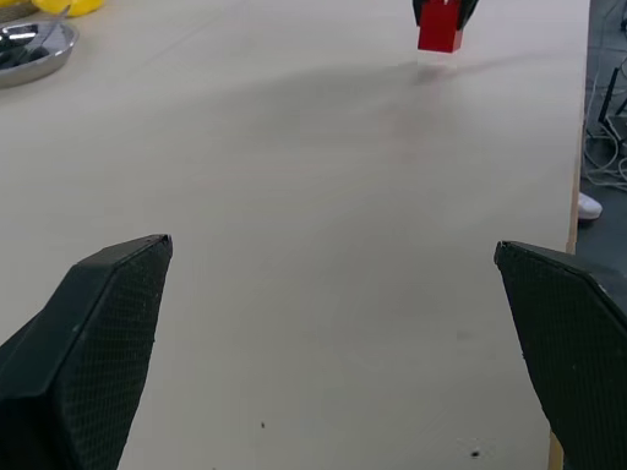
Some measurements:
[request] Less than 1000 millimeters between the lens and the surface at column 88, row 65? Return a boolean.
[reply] True
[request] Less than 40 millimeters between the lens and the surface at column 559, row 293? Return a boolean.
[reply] False
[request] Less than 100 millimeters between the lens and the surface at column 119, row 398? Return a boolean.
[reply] True
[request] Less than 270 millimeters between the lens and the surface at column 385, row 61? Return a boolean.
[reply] False
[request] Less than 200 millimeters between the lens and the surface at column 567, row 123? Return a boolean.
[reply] False
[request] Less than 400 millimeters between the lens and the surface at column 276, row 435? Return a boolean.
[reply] True
